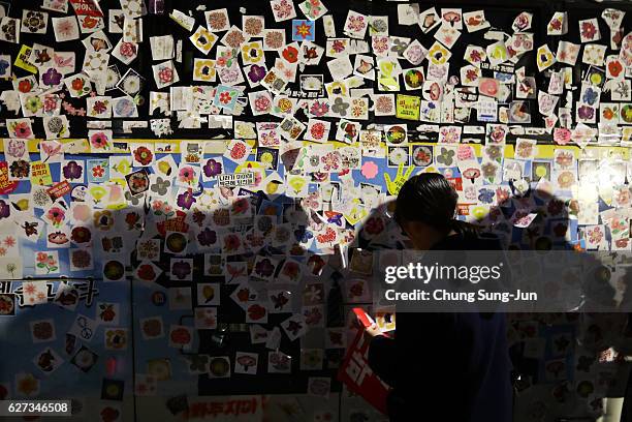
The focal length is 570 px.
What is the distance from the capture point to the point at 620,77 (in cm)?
421

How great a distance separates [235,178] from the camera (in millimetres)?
3809

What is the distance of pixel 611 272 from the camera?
13.9 feet

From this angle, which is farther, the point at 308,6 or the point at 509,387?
the point at 308,6

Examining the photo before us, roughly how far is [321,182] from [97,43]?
1715 mm

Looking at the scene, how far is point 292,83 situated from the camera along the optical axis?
386 cm

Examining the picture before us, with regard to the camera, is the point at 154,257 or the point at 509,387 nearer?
the point at 509,387

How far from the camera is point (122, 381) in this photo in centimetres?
377

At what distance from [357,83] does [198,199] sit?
52.2 inches

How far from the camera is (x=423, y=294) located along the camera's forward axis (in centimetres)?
218

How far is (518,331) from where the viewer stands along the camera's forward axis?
412cm

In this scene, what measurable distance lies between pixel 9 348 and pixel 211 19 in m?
2.51

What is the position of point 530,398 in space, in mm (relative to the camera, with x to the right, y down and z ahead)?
(1541, 1348, 4129)

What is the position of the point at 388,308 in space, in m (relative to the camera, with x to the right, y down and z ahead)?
(0.51, 0.68, 4.01)

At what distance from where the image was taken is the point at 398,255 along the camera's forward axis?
400cm

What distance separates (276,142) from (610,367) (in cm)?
296

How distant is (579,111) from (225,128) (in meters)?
2.54

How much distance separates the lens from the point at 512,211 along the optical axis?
4.09 meters

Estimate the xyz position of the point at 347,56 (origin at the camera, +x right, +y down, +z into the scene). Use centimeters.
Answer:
(21, -105, 390)

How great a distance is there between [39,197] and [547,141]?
348 cm
